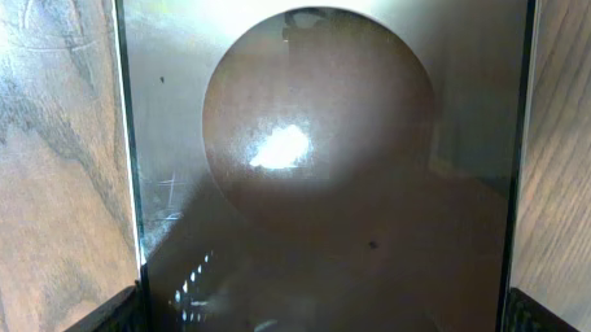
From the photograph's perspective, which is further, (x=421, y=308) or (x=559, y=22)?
(x=559, y=22)

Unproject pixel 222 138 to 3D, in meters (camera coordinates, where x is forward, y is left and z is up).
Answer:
(0.087, 0.015, 0.006)

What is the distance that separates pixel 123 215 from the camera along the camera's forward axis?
229mm

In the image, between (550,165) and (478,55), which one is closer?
(478,55)

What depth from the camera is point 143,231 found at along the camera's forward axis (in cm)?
9.1

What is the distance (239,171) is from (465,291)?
0.180 feet

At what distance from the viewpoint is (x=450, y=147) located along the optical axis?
0.277 ft

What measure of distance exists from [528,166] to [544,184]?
0.075ft

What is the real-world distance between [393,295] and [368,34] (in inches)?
2.15

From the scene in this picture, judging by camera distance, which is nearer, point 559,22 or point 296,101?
point 296,101

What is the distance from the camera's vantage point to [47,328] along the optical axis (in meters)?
0.265

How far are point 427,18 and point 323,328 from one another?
6.8 cm

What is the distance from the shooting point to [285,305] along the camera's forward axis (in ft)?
0.298

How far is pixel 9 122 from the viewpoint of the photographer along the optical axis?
19.6 centimetres

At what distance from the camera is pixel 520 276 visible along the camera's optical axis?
0.301 meters

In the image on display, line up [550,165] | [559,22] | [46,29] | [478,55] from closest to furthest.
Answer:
[478,55] → [46,29] → [559,22] → [550,165]

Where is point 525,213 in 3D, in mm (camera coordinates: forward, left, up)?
(267, -153, -32)

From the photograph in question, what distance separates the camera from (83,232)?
231mm

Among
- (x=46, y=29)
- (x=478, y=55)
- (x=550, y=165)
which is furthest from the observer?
(x=550, y=165)

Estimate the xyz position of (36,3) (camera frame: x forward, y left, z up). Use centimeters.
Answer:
(17.2, 10.0, 6.3)

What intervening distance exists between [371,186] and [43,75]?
0.163 m

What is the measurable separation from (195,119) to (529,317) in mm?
73

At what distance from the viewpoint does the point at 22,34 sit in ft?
0.581
